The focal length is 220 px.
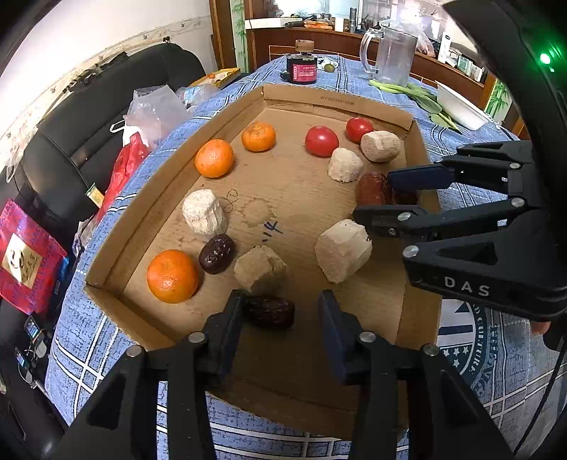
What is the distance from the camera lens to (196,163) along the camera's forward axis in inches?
6.71

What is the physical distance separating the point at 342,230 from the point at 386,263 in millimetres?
50

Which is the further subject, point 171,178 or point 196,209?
point 171,178

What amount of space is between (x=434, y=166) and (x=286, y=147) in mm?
144

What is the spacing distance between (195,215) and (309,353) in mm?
108

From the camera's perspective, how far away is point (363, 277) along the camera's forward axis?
13.6 cm

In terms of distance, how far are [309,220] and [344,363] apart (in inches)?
4.34

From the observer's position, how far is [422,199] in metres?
0.149

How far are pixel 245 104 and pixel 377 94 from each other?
0.268 meters

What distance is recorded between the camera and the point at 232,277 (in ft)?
0.448

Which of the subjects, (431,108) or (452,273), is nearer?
(452,273)

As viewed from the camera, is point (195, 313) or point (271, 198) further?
point (271, 198)

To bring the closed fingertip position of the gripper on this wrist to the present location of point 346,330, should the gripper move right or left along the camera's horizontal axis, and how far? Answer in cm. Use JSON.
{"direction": "right", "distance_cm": 2.6}

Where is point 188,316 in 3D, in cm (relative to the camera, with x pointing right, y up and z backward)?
(-6.0, -5.0, -12.3)

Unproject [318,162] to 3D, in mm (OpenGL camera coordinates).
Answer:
(34, 72, -196)

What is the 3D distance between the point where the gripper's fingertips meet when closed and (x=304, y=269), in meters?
0.022

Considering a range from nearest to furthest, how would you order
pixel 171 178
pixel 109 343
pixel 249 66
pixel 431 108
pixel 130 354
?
pixel 130 354 → pixel 109 343 → pixel 171 178 → pixel 431 108 → pixel 249 66

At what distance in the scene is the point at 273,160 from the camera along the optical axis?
0.647ft

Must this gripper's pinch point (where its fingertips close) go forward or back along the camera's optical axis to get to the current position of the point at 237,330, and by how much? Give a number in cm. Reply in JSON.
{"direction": "back", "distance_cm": 3.7}

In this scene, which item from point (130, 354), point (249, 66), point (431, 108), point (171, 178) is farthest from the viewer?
point (249, 66)

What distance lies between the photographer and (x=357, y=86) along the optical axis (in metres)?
0.337

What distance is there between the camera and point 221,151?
167 mm

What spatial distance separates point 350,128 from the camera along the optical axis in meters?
0.204

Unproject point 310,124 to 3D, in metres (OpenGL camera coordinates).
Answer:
(0.033, 0.138, -0.237)

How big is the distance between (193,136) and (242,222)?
0.097 m

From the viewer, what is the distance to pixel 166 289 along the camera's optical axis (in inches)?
4.32

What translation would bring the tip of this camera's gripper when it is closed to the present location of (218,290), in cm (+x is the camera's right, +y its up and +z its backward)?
(-4.1, 0.1, -0.2)
